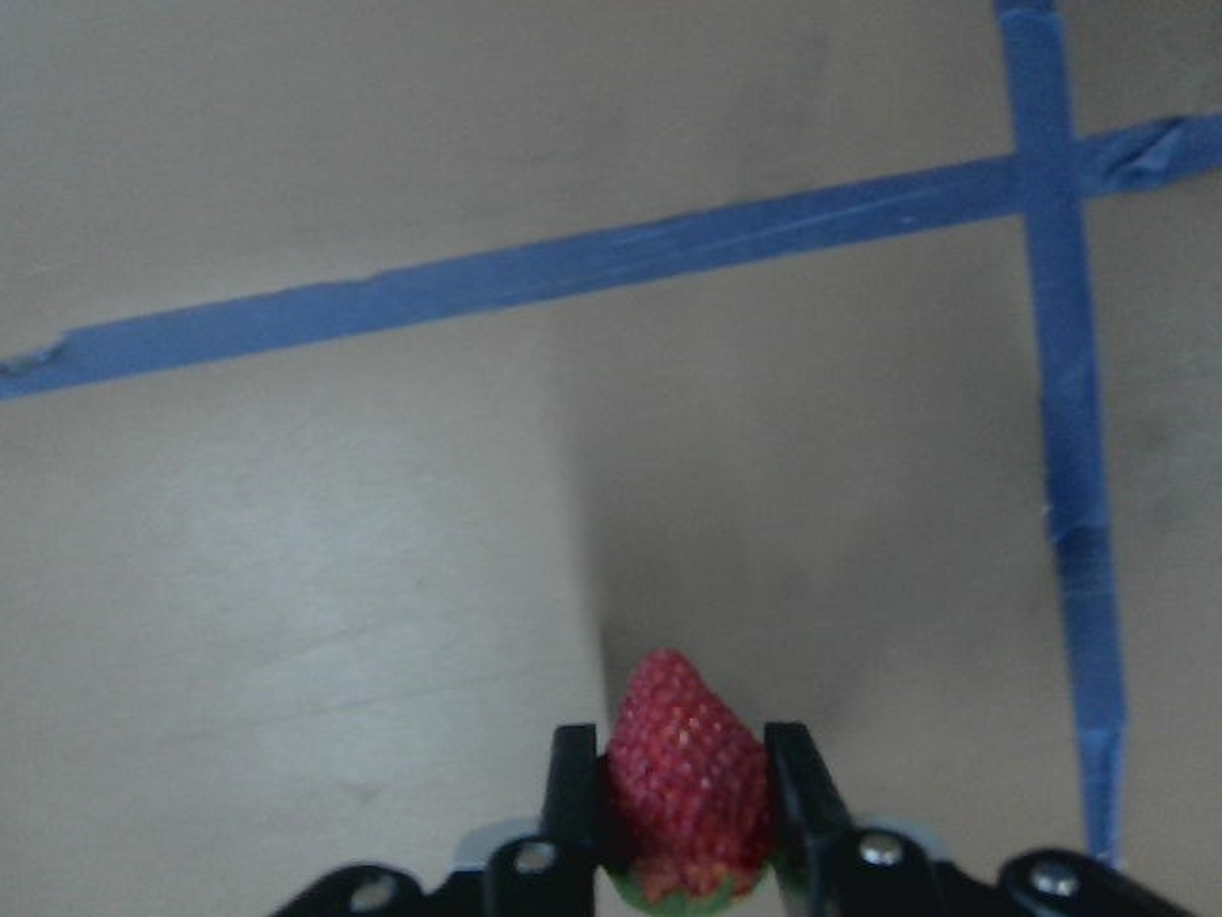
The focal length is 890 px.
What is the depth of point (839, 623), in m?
0.17
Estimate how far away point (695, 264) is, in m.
0.15
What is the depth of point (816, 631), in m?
0.17
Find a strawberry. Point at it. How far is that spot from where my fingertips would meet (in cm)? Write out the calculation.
Where the fingertips would meet: pixel (681, 780), depth ≈ 16.0 cm
Strawberry: pixel (684, 763), depth ≈ 13.9 cm
Forward = object depth - fingertip depth = 13.9 - 16.0 = -2.1 cm
Right of the fingertips ≈ -0.1 cm
Down from the fingertips ≈ -1.0 cm
Total distance = √(forward² + right² + down²) = √((-2.1)² + (-0.1)² + (-1.0)²) = 2.3 cm
